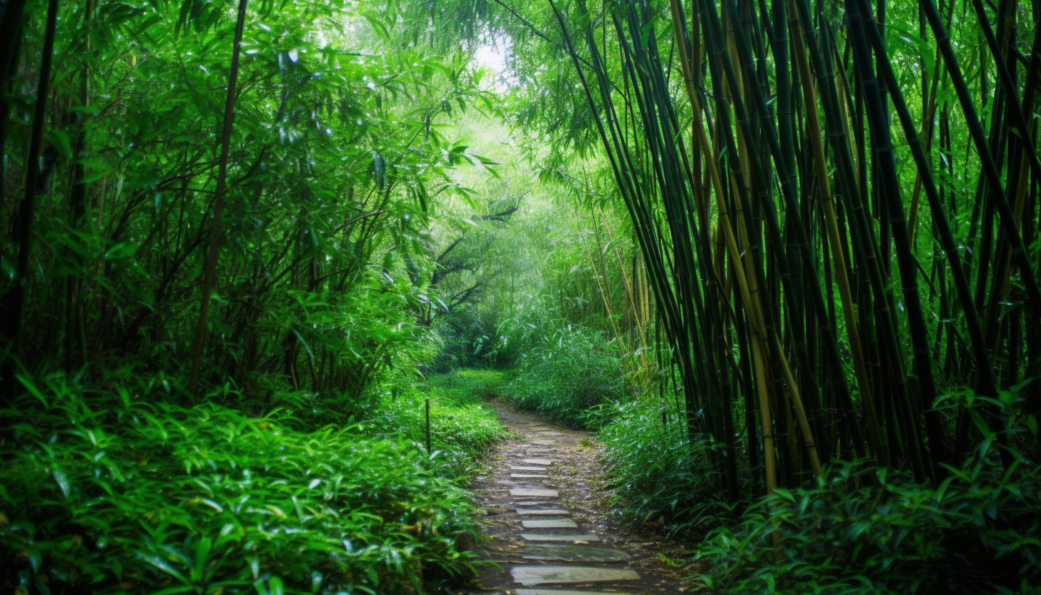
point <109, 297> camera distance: 3.1 m
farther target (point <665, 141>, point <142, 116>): point <665, 141>
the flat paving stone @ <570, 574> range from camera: 2.9 m
